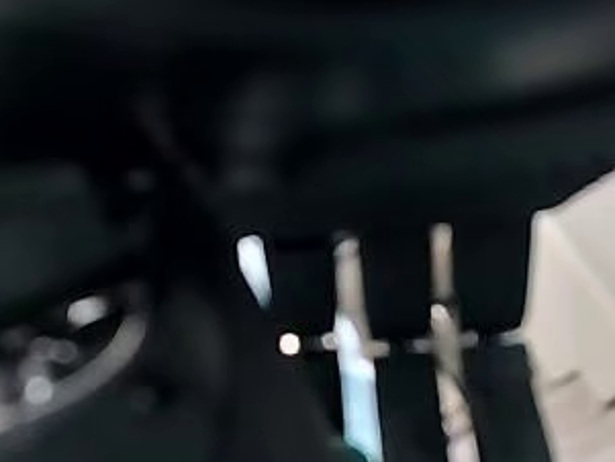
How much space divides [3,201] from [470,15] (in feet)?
0.15

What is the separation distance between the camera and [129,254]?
68mm

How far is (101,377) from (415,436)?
0.08 m

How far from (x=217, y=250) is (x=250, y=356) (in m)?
0.01

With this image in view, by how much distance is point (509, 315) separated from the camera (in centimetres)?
13.1

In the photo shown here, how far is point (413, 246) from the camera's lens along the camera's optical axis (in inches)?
4.95

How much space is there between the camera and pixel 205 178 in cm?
6.7

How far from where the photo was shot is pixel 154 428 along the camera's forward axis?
66mm

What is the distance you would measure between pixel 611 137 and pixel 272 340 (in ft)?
0.15

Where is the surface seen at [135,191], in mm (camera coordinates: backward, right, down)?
(-67, -17, -4)

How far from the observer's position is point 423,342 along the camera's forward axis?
5.11 inches

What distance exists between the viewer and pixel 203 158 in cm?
6.5

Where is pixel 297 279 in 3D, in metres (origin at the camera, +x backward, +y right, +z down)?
(-0.121, -0.002, 0.010)

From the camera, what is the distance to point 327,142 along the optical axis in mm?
63

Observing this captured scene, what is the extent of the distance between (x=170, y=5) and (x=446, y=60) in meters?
0.02

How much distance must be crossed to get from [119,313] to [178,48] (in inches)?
1.13

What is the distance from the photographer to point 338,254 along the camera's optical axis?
0.13 m

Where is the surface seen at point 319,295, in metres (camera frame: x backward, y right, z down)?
(-0.124, 0.003, 0.013)
